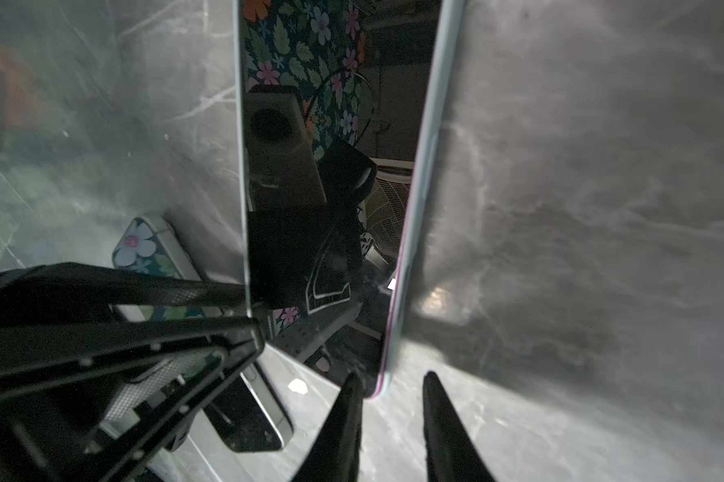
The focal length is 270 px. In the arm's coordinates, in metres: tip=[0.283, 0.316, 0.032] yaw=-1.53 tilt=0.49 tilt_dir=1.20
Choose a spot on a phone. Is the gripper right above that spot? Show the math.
Phone: pixel (337, 152)
Where the gripper would land: (406, 351)
Offset right in the image ~ -0.026 m
Offset up in the image ~ 0.072 m
Image right, in the arm's axes = (cos(yaw), sin(yaw)) = (cos(-1.53), sin(-1.53)) = (0.041, -0.999)
Image up, in the arm's axes = (-sin(yaw), cos(yaw)) = (0.999, 0.041)
Move = offset right * image right + offset up * image up = -0.026 * (0.041, -0.999) + 0.072 * (0.999, 0.041) = (0.071, 0.029) m
New position = tip + move = (0.283, 0.316) + (0.071, 0.029) = (0.354, 0.345) m
Distance to move = sqrt(0.071**2 + 0.029**2) = 0.077 m
Lined up (within 0.02 m)? 0.077 >= 0.02, so no
